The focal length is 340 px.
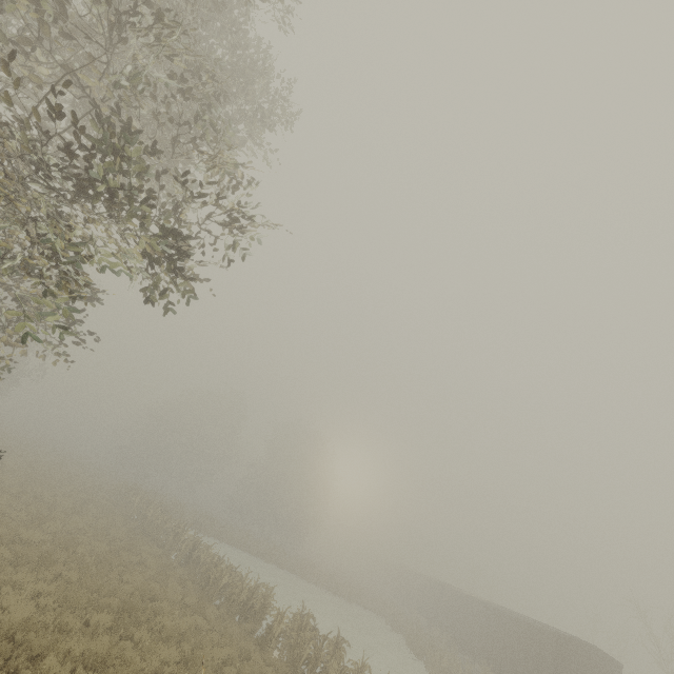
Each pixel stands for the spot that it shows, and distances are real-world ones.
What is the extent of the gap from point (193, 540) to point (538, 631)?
21.0m

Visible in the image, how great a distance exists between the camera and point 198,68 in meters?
6.87

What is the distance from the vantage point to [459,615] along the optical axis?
94.3 feet

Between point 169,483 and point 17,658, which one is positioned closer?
point 17,658

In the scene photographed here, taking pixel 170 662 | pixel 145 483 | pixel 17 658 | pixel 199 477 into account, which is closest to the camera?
pixel 17 658

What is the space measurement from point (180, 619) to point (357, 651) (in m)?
16.1

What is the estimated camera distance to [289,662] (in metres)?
12.8

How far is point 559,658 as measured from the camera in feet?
57.6

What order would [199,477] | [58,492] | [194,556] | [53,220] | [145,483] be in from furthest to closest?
1. [199,477]
2. [145,483]
3. [58,492]
4. [194,556]
5. [53,220]

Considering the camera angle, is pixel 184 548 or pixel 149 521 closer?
pixel 184 548

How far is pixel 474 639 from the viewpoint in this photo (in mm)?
25219

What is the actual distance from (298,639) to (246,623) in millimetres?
2568

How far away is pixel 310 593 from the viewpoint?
33719 millimetres

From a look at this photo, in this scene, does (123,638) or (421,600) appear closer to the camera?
(123,638)
